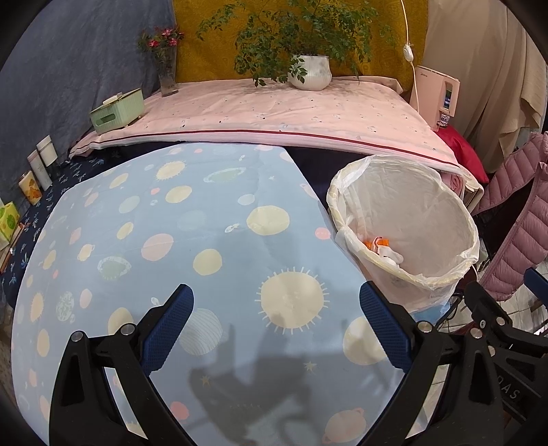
**Depth estimate for the point at (158, 69), please.**
Along the camera's viewing axis, the point at (158, 69) is 30.2 in out.

**What's the camera's distance to the point at (158, 329)?**
Looking through the camera, the point at (158, 329) is about 2.7 in away.

**The point at (232, 300) — depth?**
Relative to the camera, the point at (232, 300) sits at a depth of 7.7 in.

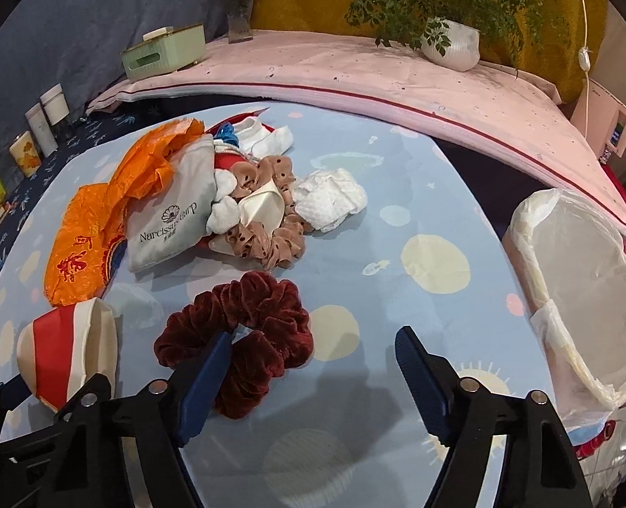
**Depth estimate for the point at (211, 176), please.**
Along the camera's viewing axis, the point at (211, 176) is 5.6 in out.

**What's the camera's distance to the point at (510, 262)?**
Looking through the camera, the point at (510, 262) is about 6.9 in away.

**The point at (112, 243) — depth?**
Relative to the camera, the point at (112, 243) sits at a depth of 7.0 in.

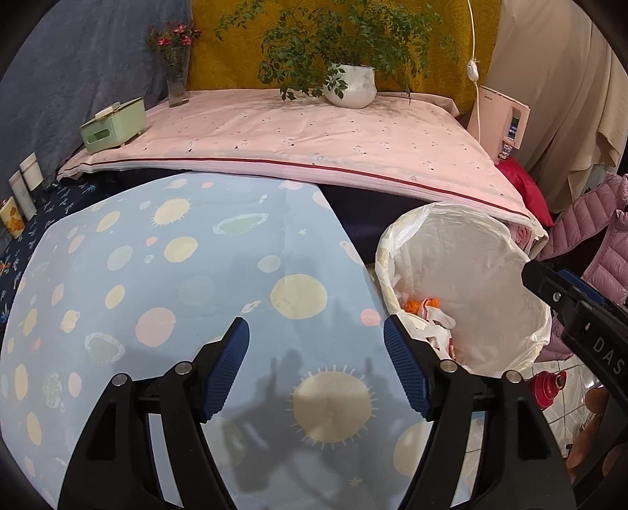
**Depth estimate for the point at (253, 145), please.**
Along the camera's viewing axis, the point at (253, 145) is 14.6 in out.

**What's the camera's distance to the point at (172, 427)?**
Looking through the camera, the point at (172, 427) is about 1.8 in away.

**The point at (177, 77) — depth?**
Relative to the camera, the point at (177, 77) sits at a depth of 27.7 in.

